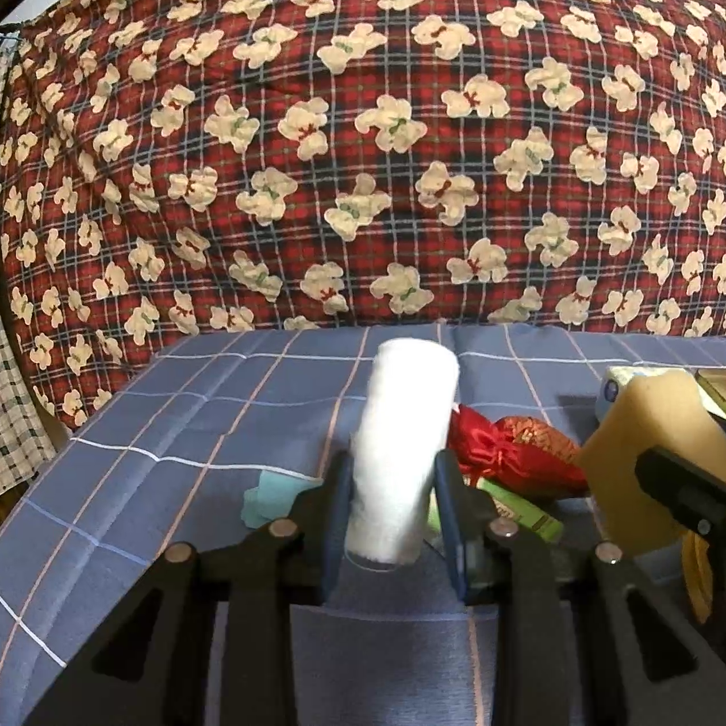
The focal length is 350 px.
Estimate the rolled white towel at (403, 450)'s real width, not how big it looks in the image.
2.7cm
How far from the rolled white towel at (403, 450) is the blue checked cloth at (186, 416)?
25.9cm
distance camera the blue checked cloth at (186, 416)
28.1cm
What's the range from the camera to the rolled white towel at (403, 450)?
11.0cm
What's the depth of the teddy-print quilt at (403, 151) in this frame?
32.7cm
